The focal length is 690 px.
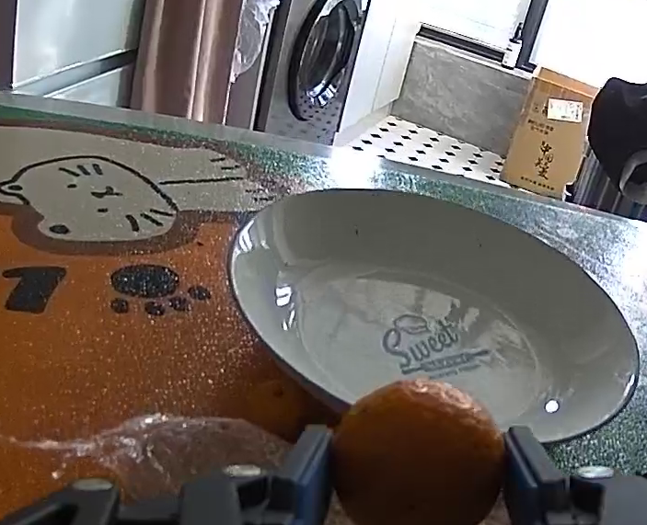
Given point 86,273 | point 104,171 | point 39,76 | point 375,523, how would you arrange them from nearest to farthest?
point 375,523, point 86,273, point 104,171, point 39,76

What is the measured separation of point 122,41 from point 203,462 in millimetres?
1084

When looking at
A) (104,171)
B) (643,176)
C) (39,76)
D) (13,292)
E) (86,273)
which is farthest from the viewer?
(643,176)

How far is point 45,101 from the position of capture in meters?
0.535

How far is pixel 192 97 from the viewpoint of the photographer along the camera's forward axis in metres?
1.295

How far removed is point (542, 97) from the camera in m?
2.386

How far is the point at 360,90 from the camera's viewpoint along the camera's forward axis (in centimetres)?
241.6

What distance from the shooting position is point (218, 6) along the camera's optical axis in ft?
4.185

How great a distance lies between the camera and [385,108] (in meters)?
2.775

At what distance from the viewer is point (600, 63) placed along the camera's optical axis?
256.4 cm

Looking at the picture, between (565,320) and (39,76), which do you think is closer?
(565,320)

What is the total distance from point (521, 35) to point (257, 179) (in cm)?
250.4

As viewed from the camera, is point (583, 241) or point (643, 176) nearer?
point (583, 241)

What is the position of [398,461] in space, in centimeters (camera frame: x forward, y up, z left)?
(12.7, -3.8, -1.4)

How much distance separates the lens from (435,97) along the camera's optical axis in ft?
9.273

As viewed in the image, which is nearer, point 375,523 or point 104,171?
point 375,523

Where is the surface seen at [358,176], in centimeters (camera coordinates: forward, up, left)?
(51.8, 6.5, -2.6)

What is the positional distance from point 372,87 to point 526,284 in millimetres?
2272

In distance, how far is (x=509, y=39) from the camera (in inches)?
106.62

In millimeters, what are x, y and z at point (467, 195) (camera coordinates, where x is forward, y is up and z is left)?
(528, 53, -113)

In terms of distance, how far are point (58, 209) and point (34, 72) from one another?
2.302ft

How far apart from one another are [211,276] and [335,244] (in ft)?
0.233

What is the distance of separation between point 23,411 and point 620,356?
0.275 m
